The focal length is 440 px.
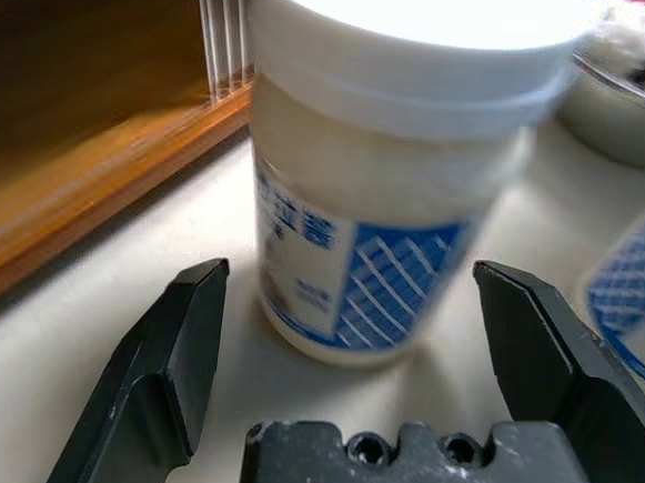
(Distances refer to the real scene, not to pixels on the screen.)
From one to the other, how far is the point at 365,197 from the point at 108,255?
0.10 metres

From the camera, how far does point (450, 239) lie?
0.296ft

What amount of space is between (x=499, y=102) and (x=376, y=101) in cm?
1.9

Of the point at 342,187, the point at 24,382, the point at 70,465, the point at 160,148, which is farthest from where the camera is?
the point at 160,148

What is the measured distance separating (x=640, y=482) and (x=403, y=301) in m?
0.05

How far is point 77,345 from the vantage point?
0.406 feet

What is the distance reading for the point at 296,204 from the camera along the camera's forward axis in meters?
0.09

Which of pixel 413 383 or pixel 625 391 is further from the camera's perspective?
pixel 413 383

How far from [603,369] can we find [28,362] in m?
0.14

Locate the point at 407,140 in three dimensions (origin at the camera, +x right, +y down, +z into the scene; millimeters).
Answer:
(14, -16, 71)

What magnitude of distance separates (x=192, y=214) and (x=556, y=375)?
0.416ft

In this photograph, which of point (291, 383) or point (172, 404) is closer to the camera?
point (172, 404)

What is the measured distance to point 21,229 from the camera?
131mm

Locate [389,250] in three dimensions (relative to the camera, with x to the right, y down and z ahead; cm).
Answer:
(1.3, 0.2, 8.7)

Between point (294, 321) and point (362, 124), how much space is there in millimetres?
59

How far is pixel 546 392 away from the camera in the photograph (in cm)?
7.6

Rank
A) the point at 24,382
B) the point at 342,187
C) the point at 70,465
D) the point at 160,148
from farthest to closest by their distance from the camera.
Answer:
1. the point at 160,148
2. the point at 24,382
3. the point at 342,187
4. the point at 70,465

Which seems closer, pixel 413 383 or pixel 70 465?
pixel 70 465

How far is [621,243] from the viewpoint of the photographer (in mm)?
116

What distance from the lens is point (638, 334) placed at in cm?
10.7

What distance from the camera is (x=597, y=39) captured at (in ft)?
0.66

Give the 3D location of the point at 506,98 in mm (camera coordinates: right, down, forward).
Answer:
(28, -22, 67)

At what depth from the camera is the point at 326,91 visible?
0.07 metres
